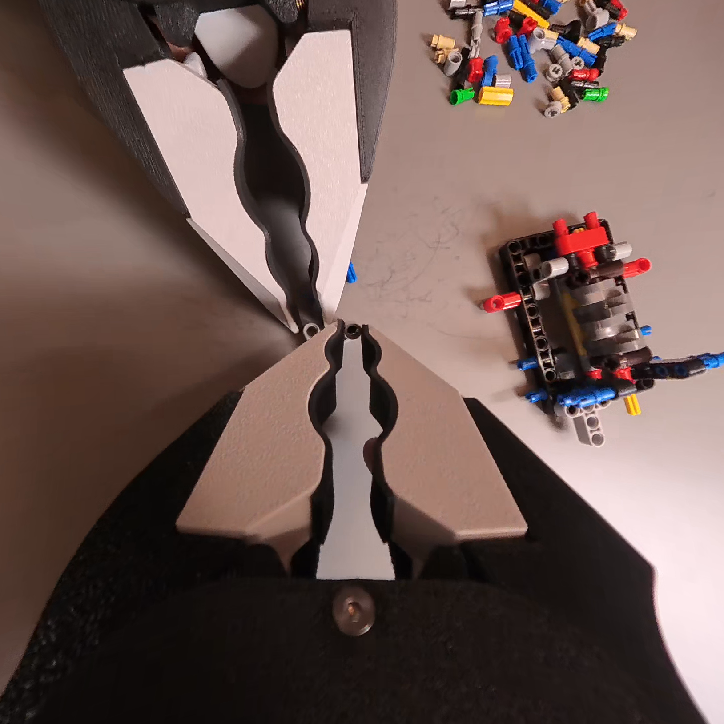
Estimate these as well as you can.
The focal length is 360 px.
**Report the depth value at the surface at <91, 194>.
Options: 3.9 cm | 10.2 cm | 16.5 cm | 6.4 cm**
16.5 cm

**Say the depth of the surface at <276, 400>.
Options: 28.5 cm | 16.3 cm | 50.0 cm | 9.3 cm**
9.3 cm

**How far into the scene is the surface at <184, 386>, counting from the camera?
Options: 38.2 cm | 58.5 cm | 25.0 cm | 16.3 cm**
16.3 cm

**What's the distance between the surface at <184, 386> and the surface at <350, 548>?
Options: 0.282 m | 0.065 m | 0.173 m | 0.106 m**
0.106 m

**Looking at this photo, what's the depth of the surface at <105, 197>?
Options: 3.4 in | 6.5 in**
6.5 in

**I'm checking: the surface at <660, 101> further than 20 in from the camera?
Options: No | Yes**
No

